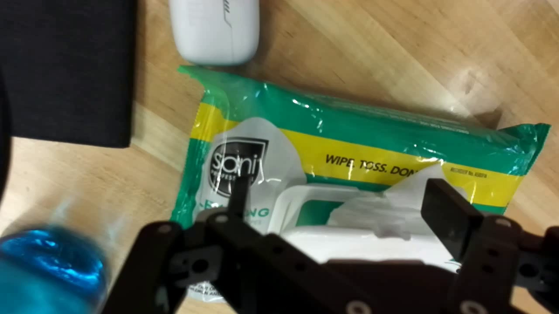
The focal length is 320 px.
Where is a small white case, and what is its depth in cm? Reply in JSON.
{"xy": [216, 30], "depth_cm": 16.7}
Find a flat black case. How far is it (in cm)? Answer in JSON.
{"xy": [70, 74], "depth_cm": 18.1}
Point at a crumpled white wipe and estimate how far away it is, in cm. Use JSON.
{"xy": [384, 209], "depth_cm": 17.7}
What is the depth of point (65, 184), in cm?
22.4
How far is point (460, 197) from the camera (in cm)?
13.6
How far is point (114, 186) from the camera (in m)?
0.228
